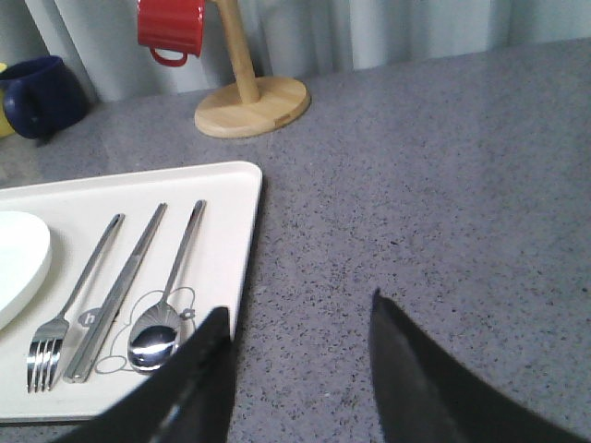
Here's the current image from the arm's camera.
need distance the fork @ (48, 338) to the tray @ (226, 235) 0.150 m
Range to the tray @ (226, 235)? 0.391 m.
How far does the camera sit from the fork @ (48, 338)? Roughly 0.315 m from the viewpoint.
